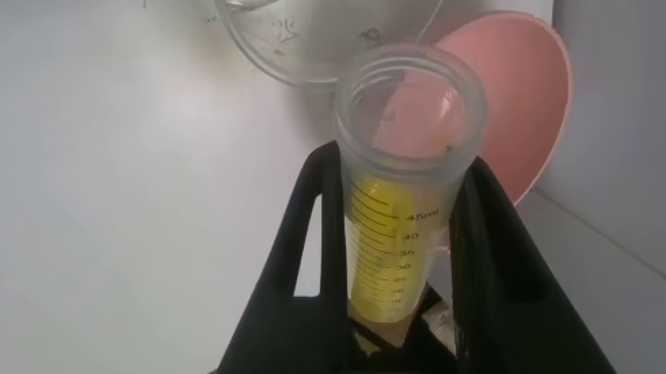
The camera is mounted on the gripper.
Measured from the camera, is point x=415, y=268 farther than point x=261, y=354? Yes
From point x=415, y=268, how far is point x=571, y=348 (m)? 0.066m
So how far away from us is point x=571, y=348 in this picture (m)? 0.069m
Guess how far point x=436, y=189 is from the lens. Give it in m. 0.104m
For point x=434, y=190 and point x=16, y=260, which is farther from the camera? Point x=16, y=260
